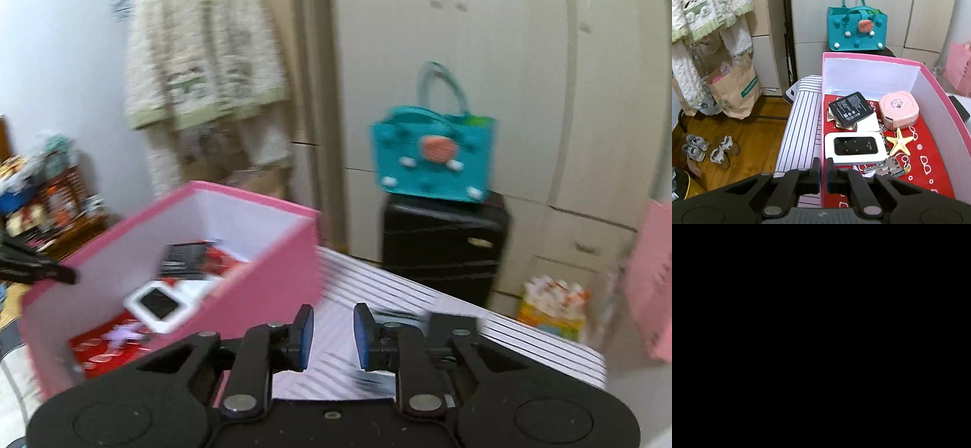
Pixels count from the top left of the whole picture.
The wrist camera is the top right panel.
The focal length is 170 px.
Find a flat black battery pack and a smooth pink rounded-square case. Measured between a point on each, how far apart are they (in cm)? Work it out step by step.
Flat black battery pack: pixel (851, 109), depth ≈ 28.1 cm
Smooth pink rounded-square case: pixel (899, 112), depth ≈ 28.1 cm
Difference across the image ≈ 8.9 cm
Depth difference = 28.1 - 28.1 = 0.0 cm
Total distance = √(difference across the image² + depth difference²) = √(8.9² + 0.0²) = 8.9 cm
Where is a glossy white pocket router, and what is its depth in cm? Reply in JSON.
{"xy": [854, 149], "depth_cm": 25.6}
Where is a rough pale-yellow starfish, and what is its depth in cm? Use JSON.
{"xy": [900, 142], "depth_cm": 26.3}
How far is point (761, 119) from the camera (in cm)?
122.7
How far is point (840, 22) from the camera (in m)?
0.681
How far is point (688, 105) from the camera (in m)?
0.979
